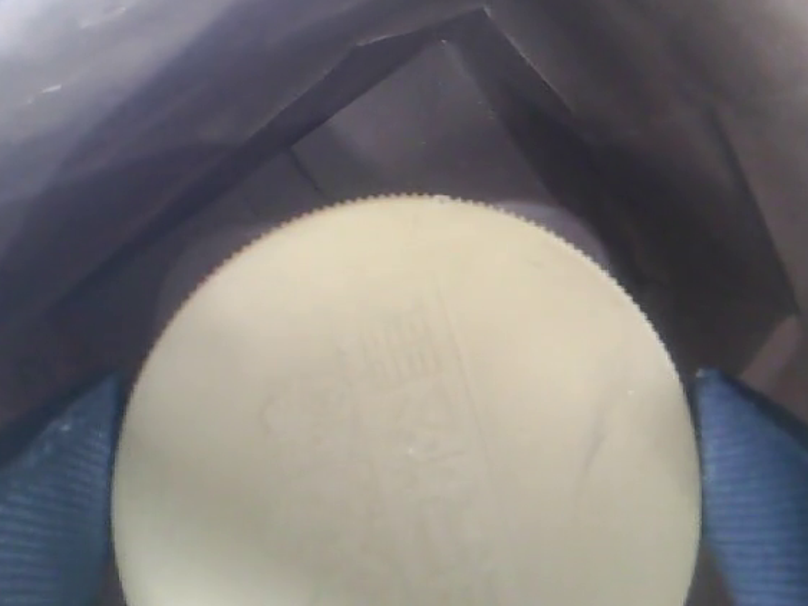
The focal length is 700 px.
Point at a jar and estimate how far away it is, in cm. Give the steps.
Location: (404, 408)
Edge pixels: (129, 402), (686, 402)
Apparent size = 686 − 129 = 557 px
True size ≈ 7.2 cm
Depth = focal length × true size / apparent size = 700 × 7.2 / 557 = 9.0 cm
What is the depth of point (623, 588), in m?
0.087
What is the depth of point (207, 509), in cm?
8.7
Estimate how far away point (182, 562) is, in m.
0.085
